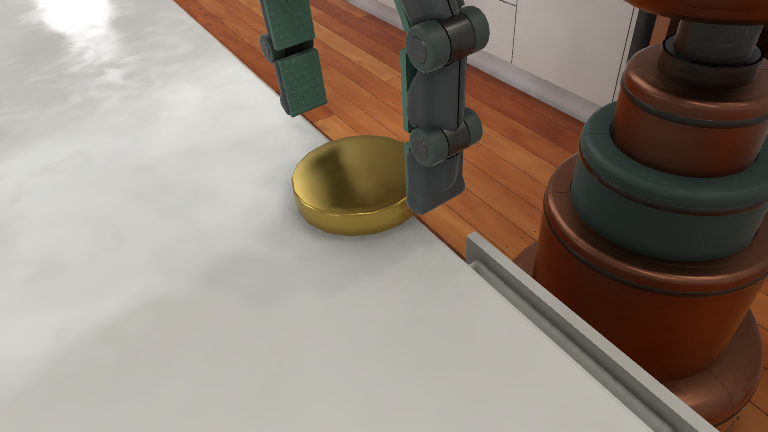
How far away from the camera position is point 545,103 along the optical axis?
2.089 metres

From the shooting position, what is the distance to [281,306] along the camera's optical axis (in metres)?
0.237

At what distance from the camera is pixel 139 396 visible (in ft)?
0.684

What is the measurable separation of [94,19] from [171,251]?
40.0 centimetres

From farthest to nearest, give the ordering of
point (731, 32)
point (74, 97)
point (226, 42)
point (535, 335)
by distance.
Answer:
point (226, 42), point (731, 32), point (74, 97), point (535, 335)

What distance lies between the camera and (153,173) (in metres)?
0.325

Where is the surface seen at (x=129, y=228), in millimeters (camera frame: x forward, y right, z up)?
(287, -138, -7)

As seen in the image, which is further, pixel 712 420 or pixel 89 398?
pixel 712 420

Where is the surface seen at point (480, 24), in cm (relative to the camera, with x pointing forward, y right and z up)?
(18.0, 3.3, 6.5)

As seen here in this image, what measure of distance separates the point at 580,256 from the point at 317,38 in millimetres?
2243

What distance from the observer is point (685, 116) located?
710 mm

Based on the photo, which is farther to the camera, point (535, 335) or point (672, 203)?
point (672, 203)

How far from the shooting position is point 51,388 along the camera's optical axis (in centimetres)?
21.4

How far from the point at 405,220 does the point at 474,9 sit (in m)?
0.120

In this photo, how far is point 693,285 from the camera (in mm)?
783

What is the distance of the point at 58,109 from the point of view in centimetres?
39.9

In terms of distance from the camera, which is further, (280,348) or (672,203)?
(672,203)

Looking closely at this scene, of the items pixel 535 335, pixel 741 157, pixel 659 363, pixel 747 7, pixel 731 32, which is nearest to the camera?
pixel 535 335

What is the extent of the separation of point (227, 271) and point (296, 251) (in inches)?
1.35

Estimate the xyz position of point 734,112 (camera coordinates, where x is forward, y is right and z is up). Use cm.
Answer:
(68.7, 45.5, 13.4)

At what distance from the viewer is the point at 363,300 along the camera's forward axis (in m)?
0.237

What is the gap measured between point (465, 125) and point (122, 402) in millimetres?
172

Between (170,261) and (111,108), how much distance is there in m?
0.191
